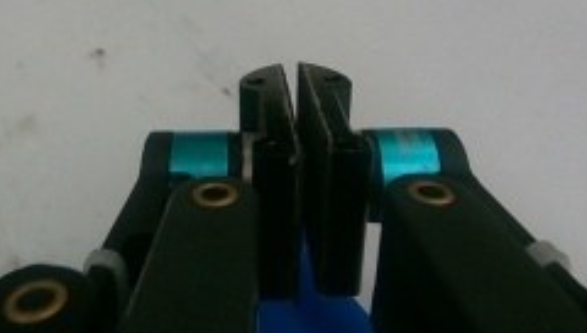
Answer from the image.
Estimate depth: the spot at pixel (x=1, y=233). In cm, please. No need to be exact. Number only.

22

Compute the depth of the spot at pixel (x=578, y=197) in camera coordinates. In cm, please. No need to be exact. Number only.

22

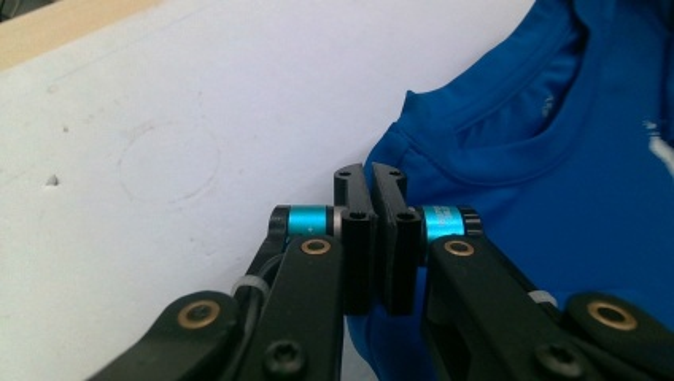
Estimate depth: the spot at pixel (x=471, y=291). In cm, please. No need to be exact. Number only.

6

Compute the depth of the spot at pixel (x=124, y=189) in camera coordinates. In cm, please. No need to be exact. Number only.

17

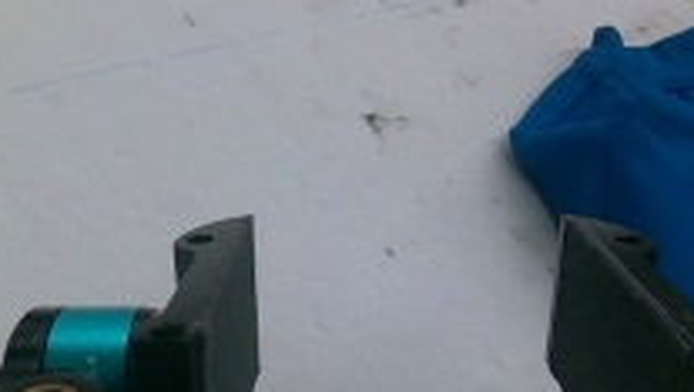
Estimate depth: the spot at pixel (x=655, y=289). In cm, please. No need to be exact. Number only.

8

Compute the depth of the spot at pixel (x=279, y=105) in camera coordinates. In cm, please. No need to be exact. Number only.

19

